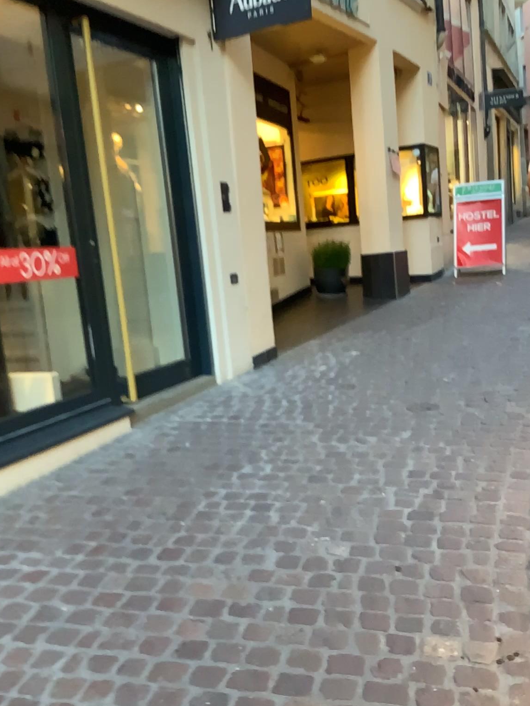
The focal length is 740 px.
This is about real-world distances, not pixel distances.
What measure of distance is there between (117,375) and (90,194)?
3.35 ft

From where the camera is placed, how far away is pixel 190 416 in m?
4.35

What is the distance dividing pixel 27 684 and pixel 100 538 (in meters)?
0.90

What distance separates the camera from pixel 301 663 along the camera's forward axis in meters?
2.01

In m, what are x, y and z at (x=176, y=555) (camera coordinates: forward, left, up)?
(2.69, 0.32, -0.74)

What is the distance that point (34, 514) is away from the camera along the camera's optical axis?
3172mm

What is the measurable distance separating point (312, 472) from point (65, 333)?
5.85ft

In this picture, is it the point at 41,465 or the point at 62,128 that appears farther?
the point at 62,128

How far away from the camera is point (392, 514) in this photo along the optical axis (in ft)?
9.41

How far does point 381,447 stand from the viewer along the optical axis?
11.8ft

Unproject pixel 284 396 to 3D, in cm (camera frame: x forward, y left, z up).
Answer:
(456, -12, -27)

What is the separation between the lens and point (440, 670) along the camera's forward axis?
1926 mm

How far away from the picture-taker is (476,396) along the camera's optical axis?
4296mm

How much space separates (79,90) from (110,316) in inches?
49.3

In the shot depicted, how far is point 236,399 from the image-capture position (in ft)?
15.1

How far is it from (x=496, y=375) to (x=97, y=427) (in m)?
2.51

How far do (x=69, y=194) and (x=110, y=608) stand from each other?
255 centimetres

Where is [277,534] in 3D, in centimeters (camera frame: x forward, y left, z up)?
(278, -5, -68)

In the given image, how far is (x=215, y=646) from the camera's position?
2119 millimetres
